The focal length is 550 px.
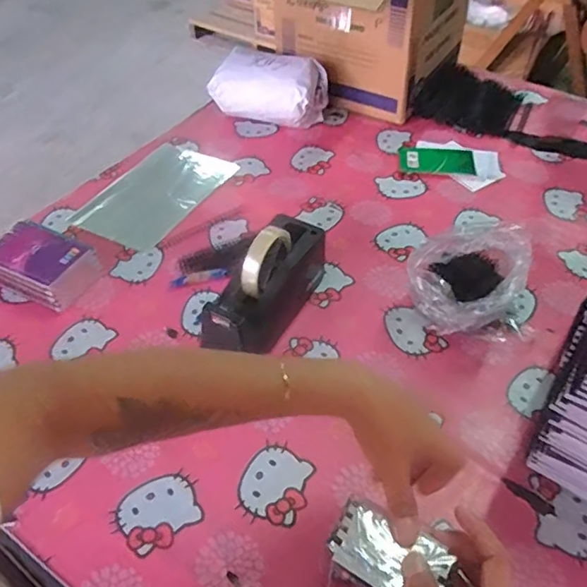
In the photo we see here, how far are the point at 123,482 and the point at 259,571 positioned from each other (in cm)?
17.9

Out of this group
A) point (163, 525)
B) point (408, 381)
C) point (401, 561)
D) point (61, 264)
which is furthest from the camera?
point (61, 264)

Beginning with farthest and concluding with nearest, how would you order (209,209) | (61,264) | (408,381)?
(209,209) > (61,264) > (408,381)

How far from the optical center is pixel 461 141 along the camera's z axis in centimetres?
104.3

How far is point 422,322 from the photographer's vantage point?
74.2 cm

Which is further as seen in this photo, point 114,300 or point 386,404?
point 114,300

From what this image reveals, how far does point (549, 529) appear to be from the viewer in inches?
21.96

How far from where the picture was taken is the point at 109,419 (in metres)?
0.35

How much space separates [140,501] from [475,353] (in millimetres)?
440

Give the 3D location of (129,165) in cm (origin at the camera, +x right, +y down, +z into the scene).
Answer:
(-29.8, -23.3, 100.2)

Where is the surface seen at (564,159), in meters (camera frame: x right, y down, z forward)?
(0.490, -0.243, 0.996)

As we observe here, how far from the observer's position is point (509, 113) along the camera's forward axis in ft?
3.60

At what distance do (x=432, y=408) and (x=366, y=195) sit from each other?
0.41 meters

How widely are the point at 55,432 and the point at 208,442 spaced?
12.32 inches

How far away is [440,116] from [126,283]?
680 mm

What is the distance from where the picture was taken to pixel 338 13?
1.02 meters

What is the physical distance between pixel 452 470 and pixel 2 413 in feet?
1.14

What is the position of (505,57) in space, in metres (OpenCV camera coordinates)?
(0.900, -1.002, 2.337)

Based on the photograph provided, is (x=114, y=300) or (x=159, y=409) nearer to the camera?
(x=159, y=409)

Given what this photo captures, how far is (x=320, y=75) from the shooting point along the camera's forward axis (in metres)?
1.03

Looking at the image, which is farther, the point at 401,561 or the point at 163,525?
the point at 163,525

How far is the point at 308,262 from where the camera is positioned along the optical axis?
724 mm

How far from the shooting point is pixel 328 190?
0.95 meters
